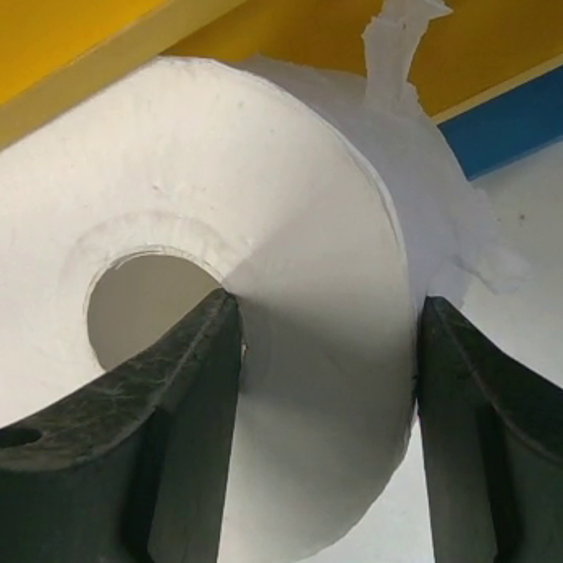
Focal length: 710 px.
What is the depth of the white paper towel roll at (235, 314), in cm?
14.3
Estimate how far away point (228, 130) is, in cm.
13.3
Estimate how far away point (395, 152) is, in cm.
14.8
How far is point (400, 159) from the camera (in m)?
0.148
